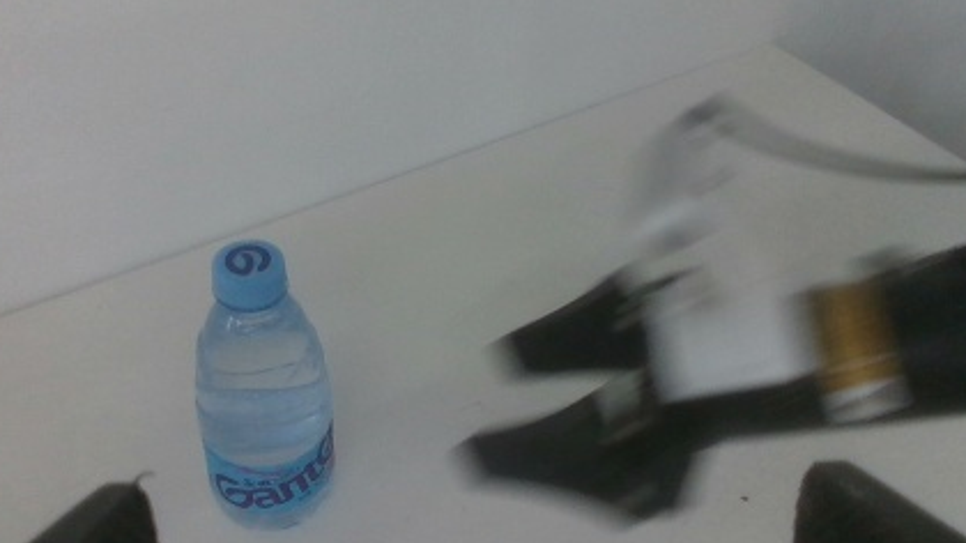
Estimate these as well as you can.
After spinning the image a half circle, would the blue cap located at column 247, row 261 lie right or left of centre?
right
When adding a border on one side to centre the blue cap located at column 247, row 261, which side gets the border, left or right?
left
